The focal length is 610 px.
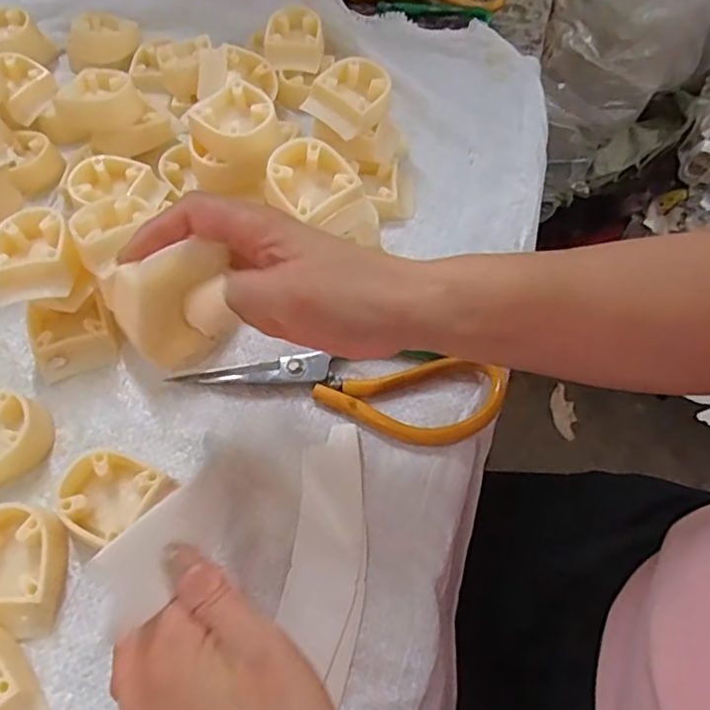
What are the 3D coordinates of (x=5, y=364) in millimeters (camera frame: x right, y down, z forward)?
(-215, 6, 371)

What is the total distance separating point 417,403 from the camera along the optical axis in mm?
363

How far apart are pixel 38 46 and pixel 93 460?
0.401m

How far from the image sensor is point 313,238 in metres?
0.260

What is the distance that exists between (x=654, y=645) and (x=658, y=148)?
40.64 inches

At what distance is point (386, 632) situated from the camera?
0.990ft

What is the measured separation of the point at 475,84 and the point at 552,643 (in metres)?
0.413

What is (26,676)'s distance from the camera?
282mm

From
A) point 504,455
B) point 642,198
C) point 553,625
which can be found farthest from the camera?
point 642,198

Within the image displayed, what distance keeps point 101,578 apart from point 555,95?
1012 millimetres

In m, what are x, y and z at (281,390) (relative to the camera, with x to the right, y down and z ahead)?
(-0.044, 0.021, 0.365)

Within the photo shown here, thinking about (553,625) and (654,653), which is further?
(553,625)

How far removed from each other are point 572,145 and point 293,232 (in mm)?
900

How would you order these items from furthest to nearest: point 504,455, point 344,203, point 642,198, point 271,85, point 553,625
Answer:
point 642,198 > point 504,455 > point 271,85 > point 553,625 > point 344,203

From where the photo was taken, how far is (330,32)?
1.697 feet

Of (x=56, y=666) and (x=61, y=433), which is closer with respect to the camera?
(x=56, y=666)

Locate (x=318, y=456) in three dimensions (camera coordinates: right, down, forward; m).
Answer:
(-0.020, 0.056, 0.340)

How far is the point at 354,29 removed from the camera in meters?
0.538

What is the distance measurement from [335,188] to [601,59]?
2.701ft

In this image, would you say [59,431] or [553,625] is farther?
[553,625]

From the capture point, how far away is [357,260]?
0.838 feet

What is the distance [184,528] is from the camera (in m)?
0.259

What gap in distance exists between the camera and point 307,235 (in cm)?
26.0
